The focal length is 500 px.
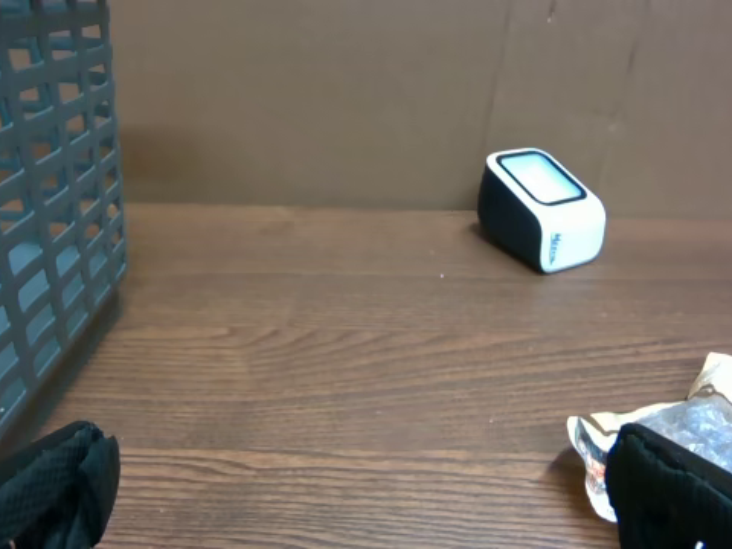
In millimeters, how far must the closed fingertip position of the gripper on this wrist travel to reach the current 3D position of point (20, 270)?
218

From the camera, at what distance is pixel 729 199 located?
625 millimetres

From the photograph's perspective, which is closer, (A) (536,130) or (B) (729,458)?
(B) (729,458)

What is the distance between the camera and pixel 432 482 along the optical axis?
28.1 centimetres

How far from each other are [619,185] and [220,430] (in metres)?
0.548

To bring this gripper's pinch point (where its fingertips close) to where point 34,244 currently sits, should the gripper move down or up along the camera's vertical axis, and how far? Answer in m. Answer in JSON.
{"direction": "up", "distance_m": 0.050}

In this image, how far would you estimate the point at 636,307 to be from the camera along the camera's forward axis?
0.449 meters

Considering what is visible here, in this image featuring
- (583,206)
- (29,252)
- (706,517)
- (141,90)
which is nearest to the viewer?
(706,517)

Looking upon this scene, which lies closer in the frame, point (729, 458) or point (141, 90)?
point (729, 458)

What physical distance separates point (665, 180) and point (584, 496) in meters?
0.477

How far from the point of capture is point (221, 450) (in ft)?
0.954

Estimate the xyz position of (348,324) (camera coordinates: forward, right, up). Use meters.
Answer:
(0.407, -0.015, -0.041)

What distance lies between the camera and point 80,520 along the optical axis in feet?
0.274

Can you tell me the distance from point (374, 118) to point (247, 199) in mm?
185

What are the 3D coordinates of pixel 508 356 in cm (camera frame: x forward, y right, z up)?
(38.1, 10.8, -6.2)

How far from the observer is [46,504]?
74 millimetres

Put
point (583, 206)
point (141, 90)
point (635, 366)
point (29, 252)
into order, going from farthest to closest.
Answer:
point (141, 90)
point (583, 206)
point (635, 366)
point (29, 252)

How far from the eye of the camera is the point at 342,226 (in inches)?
22.52

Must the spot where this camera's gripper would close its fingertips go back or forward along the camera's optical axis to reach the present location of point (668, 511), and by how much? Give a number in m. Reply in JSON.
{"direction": "back", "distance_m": 0.017}

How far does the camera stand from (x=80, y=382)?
33.3 centimetres

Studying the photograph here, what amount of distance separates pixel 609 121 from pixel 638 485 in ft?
1.913

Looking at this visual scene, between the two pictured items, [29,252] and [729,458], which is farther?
[729,458]

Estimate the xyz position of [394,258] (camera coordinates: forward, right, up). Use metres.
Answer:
(0.507, 0.028, 0.016)

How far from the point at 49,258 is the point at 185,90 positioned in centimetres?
35.5

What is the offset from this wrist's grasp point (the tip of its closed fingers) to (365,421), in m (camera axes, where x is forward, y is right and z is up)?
(0.223, 0.004, -0.060)

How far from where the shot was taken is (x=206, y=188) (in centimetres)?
61.0

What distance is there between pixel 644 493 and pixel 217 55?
0.567 m
